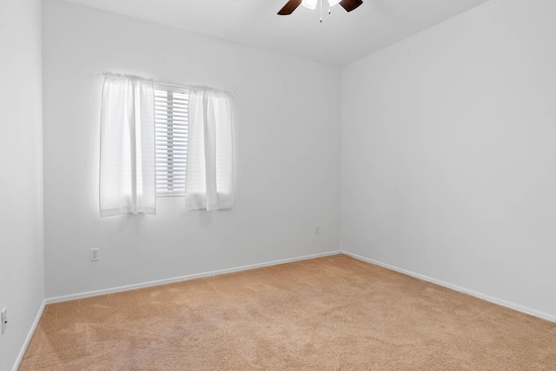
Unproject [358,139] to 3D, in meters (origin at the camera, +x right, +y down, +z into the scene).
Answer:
(1.18, -0.67, 4.58)

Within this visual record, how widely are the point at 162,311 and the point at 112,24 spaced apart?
290cm

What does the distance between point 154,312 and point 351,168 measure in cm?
323

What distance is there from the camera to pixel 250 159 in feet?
13.4

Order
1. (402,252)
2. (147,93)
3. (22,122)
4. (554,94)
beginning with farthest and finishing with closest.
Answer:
(402,252), (147,93), (554,94), (22,122)

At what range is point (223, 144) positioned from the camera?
3821 mm

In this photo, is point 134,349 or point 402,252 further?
point 402,252

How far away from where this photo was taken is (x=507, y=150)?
9.65 feet

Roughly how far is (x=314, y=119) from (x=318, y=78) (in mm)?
624

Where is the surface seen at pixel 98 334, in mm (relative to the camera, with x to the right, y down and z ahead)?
(-1364, 1129, 2376)

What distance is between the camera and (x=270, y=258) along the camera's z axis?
14.0 ft

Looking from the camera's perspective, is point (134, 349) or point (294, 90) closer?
point (134, 349)

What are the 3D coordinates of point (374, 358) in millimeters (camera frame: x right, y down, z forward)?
(638, 1140, 2071)

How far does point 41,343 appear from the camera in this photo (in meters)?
2.23

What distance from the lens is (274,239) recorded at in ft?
14.1

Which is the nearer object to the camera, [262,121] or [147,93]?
[147,93]

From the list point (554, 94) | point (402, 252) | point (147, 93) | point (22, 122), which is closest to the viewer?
point (22, 122)

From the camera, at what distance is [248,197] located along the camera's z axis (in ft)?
13.4

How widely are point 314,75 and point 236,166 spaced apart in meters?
1.85

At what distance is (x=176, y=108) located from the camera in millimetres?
3590

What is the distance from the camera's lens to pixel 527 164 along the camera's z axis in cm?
280

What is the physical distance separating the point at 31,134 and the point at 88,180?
0.78 meters

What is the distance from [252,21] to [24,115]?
2.35 meters
